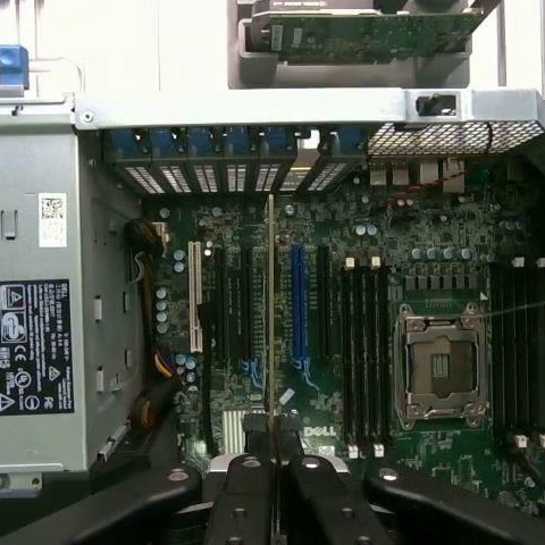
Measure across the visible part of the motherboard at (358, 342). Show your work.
True size ≈ 31.2 cm
Opposite edges: (160, 346), (542, 339)
Size in the image = √((542 − 160)² + (346 − 339)²) = 382 px
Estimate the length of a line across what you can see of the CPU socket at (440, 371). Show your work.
True size ≈ 8.1 cm
Opposite edges: (438, 318), (442, 418)
Size in the image = √((442 − 438)² + (418 − 318)²) = 100 px
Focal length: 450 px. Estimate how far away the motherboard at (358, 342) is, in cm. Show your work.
Distance from the camera = focal length × true size / size in the image = 450 × 31.2 / 382 = 36.8 cm
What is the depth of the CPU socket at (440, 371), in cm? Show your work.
Distance from the camera = focal length × true size / size in the image = 450 × 8.1 / 100 = 36.5 cm
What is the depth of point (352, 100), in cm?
21.2
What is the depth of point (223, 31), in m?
0.378
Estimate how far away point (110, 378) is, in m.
0.262
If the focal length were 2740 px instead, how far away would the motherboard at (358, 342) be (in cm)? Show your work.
Distance from the camera = focal length × true size / size in the image = 2740 × 31.2 / 382 = 223.8 cm
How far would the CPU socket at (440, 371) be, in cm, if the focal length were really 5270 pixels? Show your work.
Distance from the camera = focal length × true size / size in the image = 5270 × 8.1 / 100 = 426.9 cm
